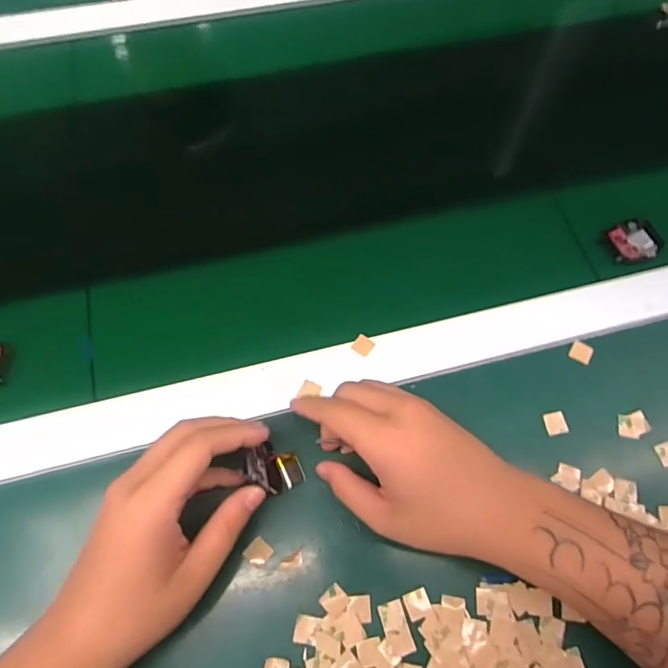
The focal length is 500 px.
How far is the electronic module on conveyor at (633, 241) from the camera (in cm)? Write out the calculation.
Opposite edges: (606, 242), (662, 242)
Real size ≈ 4.8 cm
Size in pixels = 662 - 606 = 56 px
Distance from the camera = focal length × real size / size in pixels = 500 × 4.8 / 56 = 42.9 cm
